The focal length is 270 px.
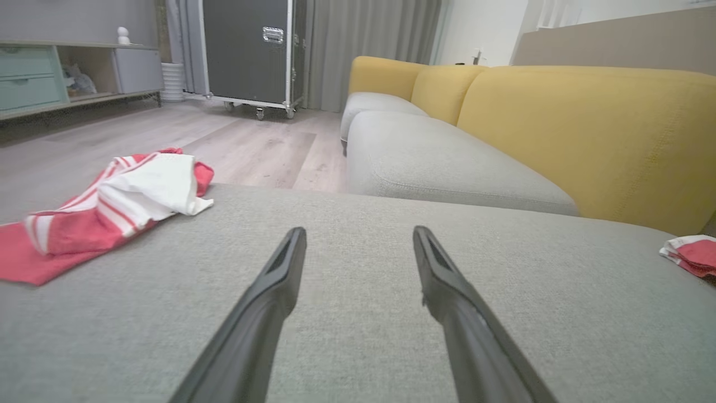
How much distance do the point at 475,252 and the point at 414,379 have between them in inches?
6.90

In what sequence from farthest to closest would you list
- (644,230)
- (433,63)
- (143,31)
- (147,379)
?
(433,63) > (143,31) > (644,230) > (147,379)

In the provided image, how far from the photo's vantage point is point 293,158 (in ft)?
5.591

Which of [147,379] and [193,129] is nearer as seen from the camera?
[147,379]

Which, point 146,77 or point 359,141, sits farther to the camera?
point 146,77

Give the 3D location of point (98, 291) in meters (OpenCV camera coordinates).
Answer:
(-0.204, 0.061, 0.206)

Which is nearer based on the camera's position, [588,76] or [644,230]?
[644,230]

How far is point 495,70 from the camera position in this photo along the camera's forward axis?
4.404ft

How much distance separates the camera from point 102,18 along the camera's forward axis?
204.3 cm

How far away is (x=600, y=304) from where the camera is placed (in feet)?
0.846

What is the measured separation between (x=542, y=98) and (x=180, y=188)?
1.113 meters

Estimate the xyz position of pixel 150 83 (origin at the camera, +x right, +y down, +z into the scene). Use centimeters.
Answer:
(-174.8, -109.8, 223.0)

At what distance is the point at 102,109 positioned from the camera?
214.8 centimetres

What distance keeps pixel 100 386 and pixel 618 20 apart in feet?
5.409

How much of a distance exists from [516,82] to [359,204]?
3.566ft

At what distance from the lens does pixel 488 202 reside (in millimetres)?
646

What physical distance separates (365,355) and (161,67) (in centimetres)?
326.4

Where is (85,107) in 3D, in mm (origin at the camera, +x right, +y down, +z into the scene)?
(-2230, -866, 2124)

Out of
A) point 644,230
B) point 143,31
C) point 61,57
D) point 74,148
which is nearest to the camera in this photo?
point 644,230

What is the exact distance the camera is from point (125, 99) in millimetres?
2474

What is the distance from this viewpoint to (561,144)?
2.692 ft

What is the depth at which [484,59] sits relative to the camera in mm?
2006

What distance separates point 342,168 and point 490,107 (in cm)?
84.1
